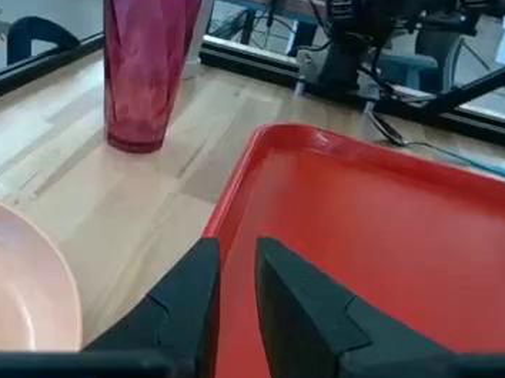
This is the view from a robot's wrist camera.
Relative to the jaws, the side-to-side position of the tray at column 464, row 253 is 8.9 inches right.
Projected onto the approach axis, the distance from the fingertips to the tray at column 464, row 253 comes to 10.7 inches.
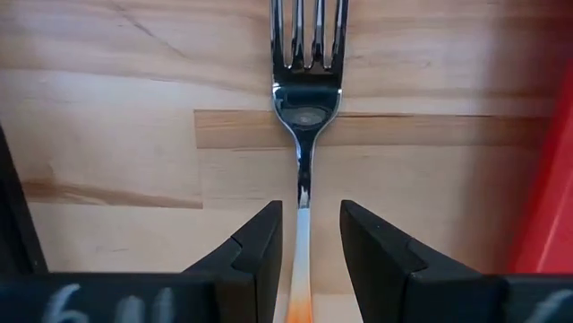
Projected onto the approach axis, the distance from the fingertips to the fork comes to 0.6 inches.
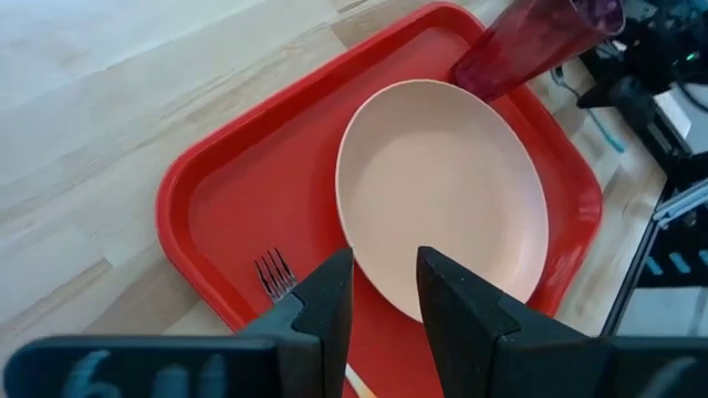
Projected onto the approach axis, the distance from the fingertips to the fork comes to 6.3 inches.
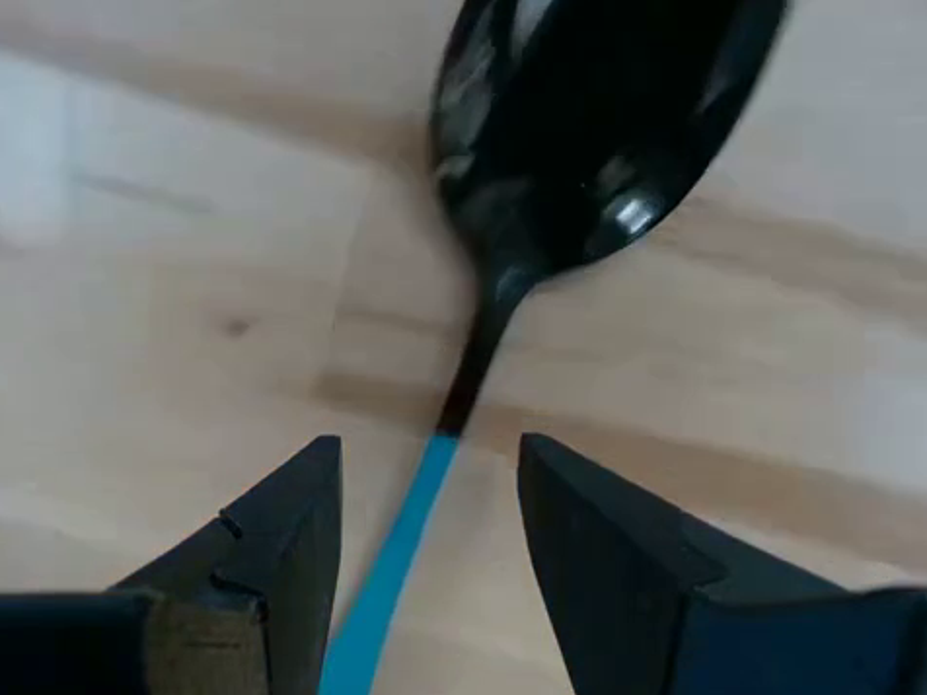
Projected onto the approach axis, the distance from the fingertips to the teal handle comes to 0.3 inches.
